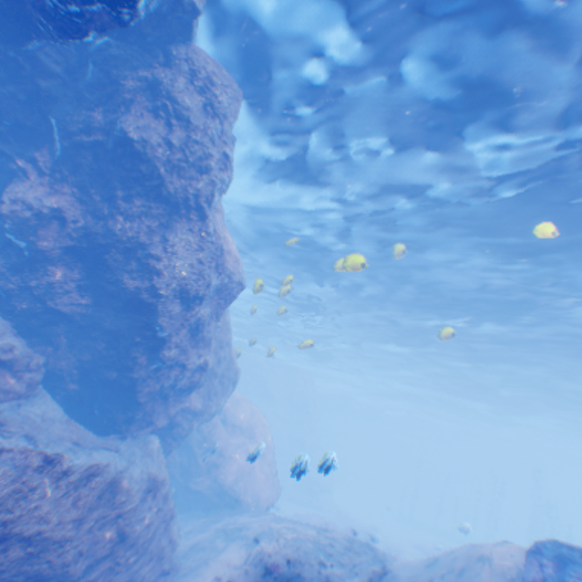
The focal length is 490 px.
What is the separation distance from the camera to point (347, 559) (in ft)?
47.2

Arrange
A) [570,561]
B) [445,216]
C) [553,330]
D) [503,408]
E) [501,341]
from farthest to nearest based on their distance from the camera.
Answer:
[503,408] → [501,341] → [553,330] → [445,216] → [570,561]

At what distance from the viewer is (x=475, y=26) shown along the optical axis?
940 centimetres

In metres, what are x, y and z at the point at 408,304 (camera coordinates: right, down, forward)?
(6.14, 0.71, 25.33)

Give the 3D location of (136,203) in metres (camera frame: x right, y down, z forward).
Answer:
(-3.50, -1.98, 11.18)

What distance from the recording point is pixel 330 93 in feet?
40.0

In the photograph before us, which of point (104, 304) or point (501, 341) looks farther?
point (501, 341)

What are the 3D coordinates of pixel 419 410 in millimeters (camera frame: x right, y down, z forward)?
(16030, 14835, 60667)

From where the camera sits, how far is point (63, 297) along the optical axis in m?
11.5

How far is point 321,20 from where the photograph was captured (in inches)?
402

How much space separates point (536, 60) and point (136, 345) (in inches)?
421

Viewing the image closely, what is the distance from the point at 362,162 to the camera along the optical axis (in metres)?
14.6

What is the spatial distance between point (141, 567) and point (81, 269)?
7120 mm

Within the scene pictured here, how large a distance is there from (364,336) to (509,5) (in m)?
26.3

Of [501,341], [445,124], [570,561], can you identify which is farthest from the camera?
[501,341]

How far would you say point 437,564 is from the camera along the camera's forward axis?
1219 cm

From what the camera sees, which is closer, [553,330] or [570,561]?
[570,561]

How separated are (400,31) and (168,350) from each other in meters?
8.76

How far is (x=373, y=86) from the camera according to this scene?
11576mm

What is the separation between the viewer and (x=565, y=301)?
791 inches

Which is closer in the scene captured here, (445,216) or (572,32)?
(572,32)

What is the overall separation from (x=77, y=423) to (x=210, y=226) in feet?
17.9

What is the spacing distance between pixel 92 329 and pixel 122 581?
18.9ft
